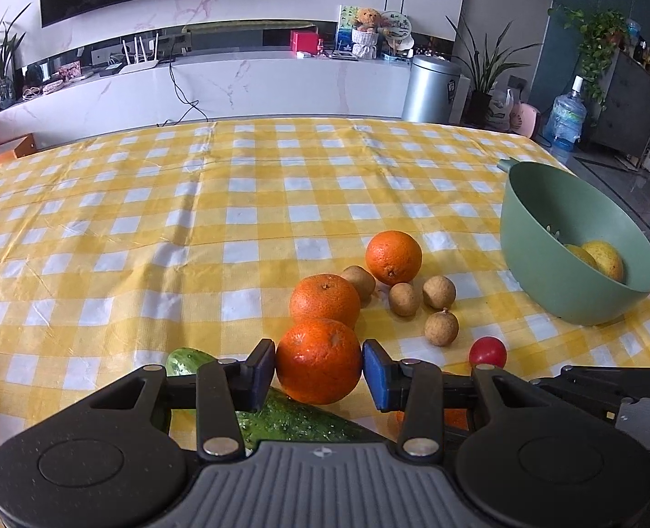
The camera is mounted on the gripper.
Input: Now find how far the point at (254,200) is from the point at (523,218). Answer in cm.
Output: 26
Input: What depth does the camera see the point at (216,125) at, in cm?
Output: 49
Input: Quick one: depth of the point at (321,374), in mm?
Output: 136
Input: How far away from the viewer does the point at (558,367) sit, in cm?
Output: 23
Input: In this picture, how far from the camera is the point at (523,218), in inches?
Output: 10
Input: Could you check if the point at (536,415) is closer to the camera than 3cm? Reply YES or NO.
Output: NO
